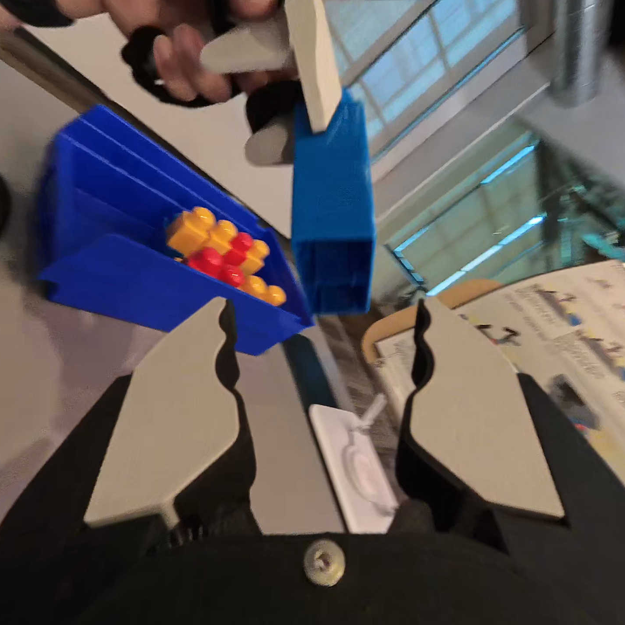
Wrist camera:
Q1. Tell me the distance between the camera and pixel (354, 18). (Unit: meters) Format: JSON
A1. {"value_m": 2.56}

Q2. Distance of pixel (361, 365) from the lens (meters)? Format: JSON
A2. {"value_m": 3.35}

Q3. Is pixel (522, 156) nearer to the point the photo was taken from than pixel (469, 74)? Format: JSON
A3. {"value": false}

Q4. What's the straight distance from pixel (361, 365) over to pixel (522, 156) (meters)? Format: JSON
A4. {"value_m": 3.19}

Q5. distance camera pixel (253, 218)
(Unit: meters) Format: JSON
A5. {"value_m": 0.57}

